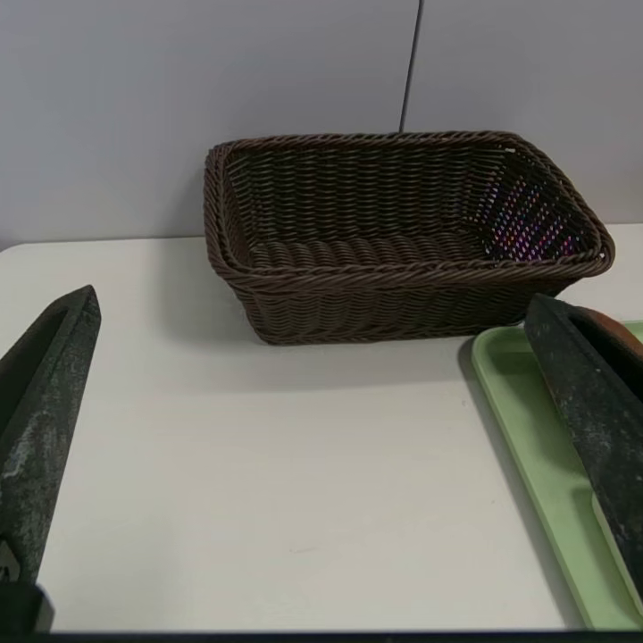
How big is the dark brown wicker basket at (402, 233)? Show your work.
Real size ≈ 30.0 cm
Opposite edges: (205, 242), (607, 230)
Apparent size = √((607 − 205)² + (242 − 230)²) = 402 px
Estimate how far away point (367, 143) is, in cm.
52.4
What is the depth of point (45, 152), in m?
0.53
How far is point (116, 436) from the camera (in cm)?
41.6
